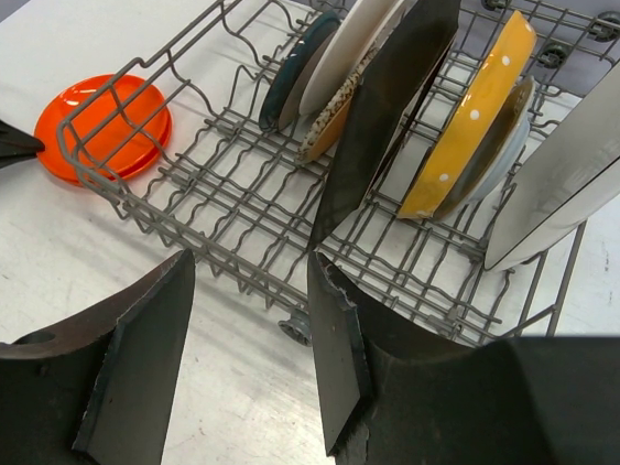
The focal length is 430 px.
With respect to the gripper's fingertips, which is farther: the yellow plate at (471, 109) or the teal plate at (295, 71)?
teal plate
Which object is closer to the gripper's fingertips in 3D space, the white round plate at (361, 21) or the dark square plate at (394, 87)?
dark square plate
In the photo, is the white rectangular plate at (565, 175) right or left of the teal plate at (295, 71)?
right
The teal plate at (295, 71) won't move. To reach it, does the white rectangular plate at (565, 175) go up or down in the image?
up
